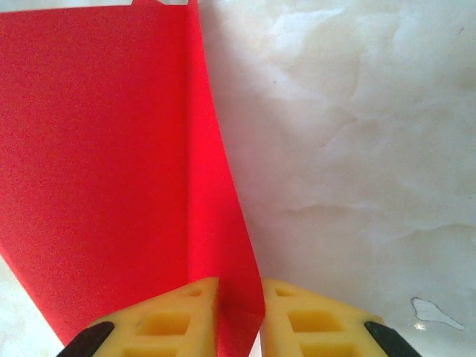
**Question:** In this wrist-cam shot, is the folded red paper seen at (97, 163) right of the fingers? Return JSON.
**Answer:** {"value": false}

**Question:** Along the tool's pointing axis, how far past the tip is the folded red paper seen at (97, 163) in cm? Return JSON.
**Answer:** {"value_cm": 2.3}

